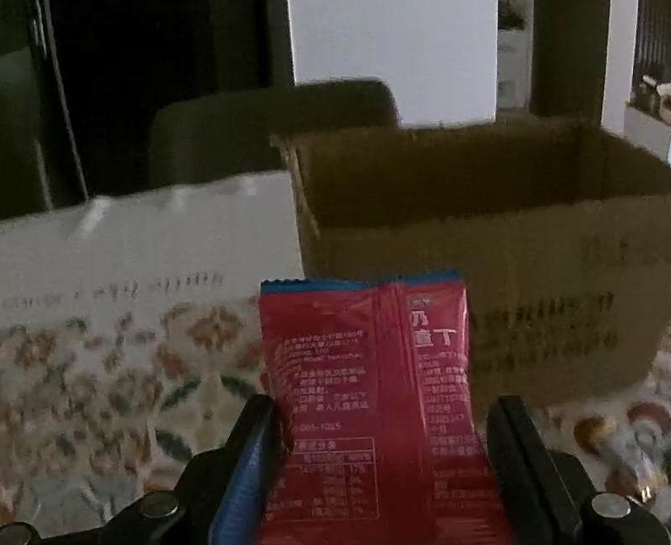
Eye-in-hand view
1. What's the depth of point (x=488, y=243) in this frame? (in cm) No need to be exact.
Depth: 24 centimeters.
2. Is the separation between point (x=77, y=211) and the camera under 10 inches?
No.
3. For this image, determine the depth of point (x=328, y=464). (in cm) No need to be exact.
Point (x=328, y=464) sits about 10 centimeters away.
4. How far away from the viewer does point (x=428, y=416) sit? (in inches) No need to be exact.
Close to 4 inches.
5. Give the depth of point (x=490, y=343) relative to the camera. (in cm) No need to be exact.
27 centimeters.
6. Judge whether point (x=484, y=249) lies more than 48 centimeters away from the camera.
No.
